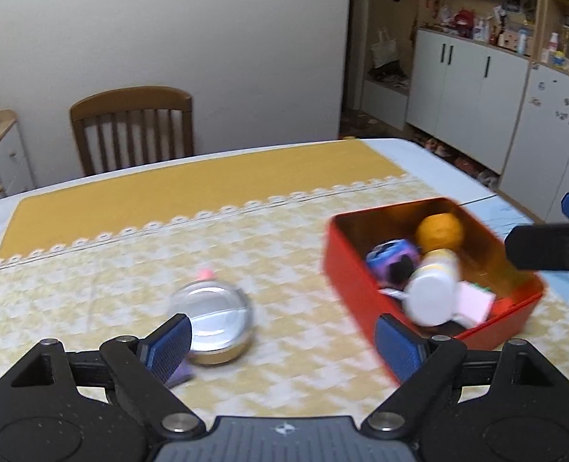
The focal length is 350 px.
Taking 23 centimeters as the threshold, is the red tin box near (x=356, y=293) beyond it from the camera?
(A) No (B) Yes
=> (B)
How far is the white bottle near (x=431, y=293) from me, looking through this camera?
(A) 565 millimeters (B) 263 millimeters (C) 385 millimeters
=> (B)
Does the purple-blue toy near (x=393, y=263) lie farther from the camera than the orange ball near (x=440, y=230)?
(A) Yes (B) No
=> (B)
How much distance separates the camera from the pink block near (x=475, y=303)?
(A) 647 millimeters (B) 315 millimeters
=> (B)
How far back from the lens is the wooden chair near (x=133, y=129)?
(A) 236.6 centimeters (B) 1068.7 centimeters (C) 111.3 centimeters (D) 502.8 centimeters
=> (C)
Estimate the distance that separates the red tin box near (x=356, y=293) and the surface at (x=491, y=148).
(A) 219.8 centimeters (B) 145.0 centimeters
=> (A)
